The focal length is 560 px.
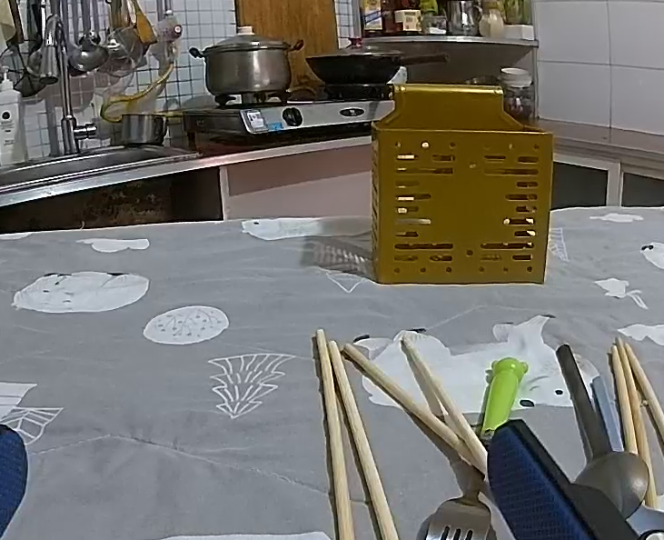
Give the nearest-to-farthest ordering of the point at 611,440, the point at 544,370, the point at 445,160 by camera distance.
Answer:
the point at 611,440 → the point at 544,370 → the point at 445,160

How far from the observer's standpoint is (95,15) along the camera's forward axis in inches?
56.46

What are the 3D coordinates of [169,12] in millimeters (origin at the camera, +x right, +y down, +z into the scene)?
(-486, -809, 1571)

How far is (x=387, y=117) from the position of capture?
1.669ft

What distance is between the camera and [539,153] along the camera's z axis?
17.49 inches

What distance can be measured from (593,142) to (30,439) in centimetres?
158.4

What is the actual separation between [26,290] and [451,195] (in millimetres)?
378

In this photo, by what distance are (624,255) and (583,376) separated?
10.55 inches

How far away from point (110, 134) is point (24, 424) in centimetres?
146.3

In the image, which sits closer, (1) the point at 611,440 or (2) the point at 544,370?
(1) the point at 611,440

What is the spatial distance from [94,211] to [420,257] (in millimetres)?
917

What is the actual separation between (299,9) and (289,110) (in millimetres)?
734

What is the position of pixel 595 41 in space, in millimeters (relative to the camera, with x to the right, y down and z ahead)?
(1038, -861, 1867)

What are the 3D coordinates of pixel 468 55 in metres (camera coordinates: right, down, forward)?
(0.593, -0.894, 2.203)

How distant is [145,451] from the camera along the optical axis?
0.841 ft

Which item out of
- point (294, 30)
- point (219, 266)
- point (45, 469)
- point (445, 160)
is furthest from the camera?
point (294, 30)

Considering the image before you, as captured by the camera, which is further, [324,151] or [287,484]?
[324,151]

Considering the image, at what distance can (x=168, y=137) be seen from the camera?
1.603 meters

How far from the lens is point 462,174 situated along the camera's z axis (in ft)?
1.474

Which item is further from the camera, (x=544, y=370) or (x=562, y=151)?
(x=562, y=151)

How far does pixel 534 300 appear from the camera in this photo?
43.4 cm

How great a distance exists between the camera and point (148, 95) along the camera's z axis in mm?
1610

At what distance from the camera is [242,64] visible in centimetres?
144.3
